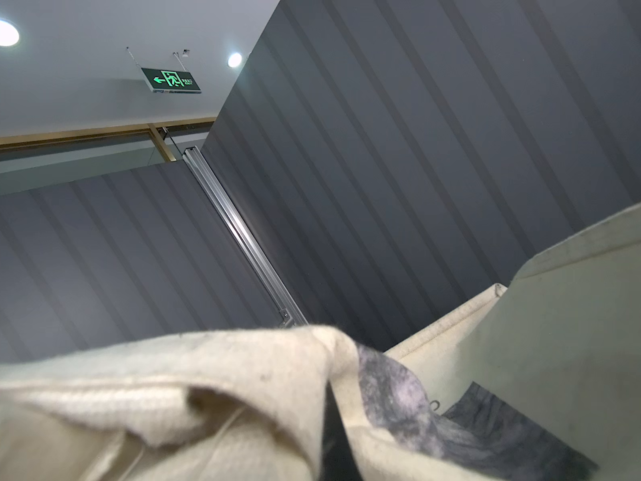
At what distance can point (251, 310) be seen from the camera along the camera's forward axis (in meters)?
0.633

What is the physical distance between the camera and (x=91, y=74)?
1486mm

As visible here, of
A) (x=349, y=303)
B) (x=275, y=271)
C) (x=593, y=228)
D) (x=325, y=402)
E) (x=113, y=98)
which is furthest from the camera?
(x=113, y=98)

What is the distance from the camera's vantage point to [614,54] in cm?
28.9

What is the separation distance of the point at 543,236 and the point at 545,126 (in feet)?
0.436

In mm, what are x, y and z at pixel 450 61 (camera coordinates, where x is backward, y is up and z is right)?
(-356, 217, 168)

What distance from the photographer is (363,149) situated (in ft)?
1.494

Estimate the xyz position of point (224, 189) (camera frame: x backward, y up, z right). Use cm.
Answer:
(-66.7, 11.9, -24.2)

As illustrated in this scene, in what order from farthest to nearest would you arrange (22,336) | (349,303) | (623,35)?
1. (349,303)
2. (22,336)
3. (623,35)

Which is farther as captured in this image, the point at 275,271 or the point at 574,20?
the point at 275,271

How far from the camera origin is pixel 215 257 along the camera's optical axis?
2.021 feet

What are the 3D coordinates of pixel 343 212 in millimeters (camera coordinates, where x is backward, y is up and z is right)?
(-521, 51, 42)

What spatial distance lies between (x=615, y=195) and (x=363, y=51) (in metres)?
0.356

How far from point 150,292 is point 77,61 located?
164.8 centimetres

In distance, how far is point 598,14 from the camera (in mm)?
285

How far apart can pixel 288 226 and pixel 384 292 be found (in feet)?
0.798

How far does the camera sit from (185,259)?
0.567 m

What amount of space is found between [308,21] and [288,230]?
1.172 feet

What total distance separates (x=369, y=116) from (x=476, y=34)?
0.512ft

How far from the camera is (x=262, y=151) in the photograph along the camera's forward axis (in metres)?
0.563

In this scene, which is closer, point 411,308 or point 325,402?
point 325,402

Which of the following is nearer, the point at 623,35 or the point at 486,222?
the point at 623,35

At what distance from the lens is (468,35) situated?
338mm
